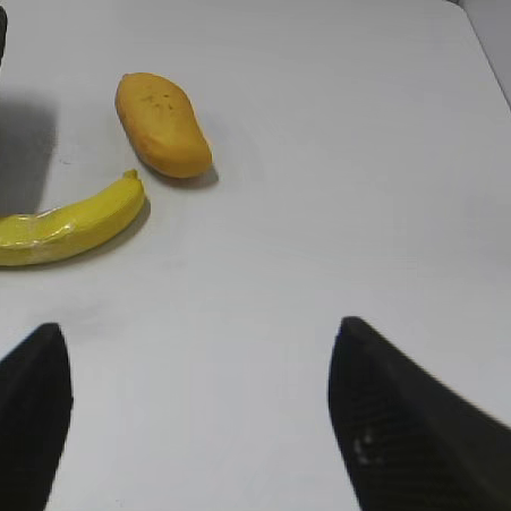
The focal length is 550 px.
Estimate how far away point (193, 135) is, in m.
0.441
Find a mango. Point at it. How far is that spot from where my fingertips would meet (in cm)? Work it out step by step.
Where the fingertips would meet: pixel (203, 367), depth ≈ 12.1 cm
Mango: pixel (162, 126), depth ≈ 44.1 cm
Forward = object depth − fingertip depth = 44.1 − 12.1 = 32.0 cm
Right of the fingertips ≈ -3.5 cm
Down from the fingertips ≈ -12.4 cm
Total distance = √(forward² + right² + down²) = √(32.0² + (-3.5)² + (-12.4)²) = 34.5 cm
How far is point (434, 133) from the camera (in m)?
0.507
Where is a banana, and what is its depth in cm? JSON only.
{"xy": [25, 227], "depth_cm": 38.9}
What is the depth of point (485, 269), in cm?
41.2
